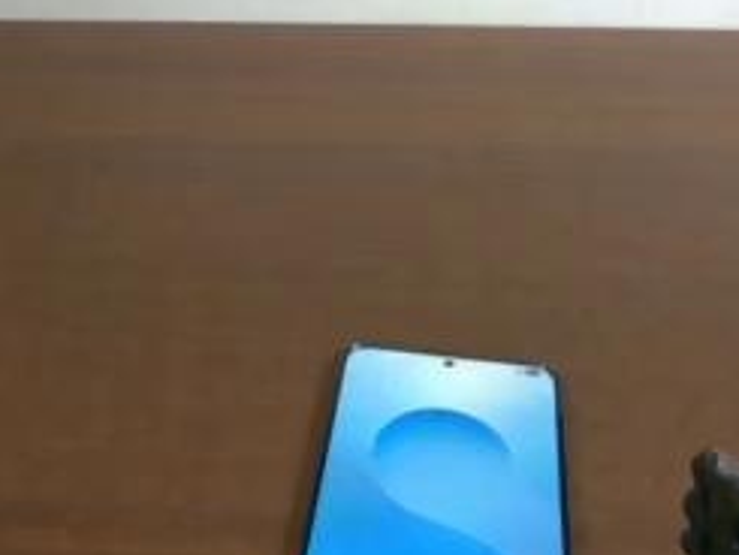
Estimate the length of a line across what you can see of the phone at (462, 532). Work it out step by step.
Actual size ≈ 7.3 cm
Edge pixels: (309, 532), (565, 532)
Size in the image = 565 - 309 = 256 px
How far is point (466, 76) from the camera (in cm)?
54.1
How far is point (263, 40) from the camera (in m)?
0.586
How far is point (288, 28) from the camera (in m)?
0.603
